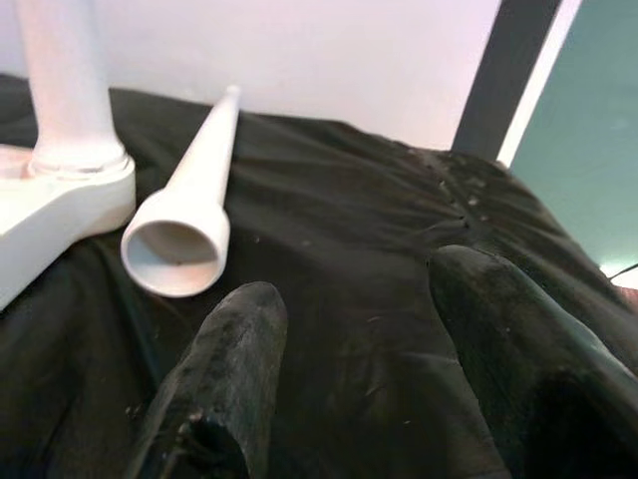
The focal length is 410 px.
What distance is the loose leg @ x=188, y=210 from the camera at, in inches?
It's about 7.6 inches away.
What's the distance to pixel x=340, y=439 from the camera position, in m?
Its depth is about 0.151 metres.
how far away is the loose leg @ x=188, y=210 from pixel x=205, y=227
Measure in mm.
It's about 12 millimetres.
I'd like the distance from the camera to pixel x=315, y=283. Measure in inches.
Pixel x=315, y=283 sits about 9.2 inches away.
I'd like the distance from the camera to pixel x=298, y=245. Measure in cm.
It's about 26.4 centimetres away.
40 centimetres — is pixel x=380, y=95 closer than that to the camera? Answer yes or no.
No
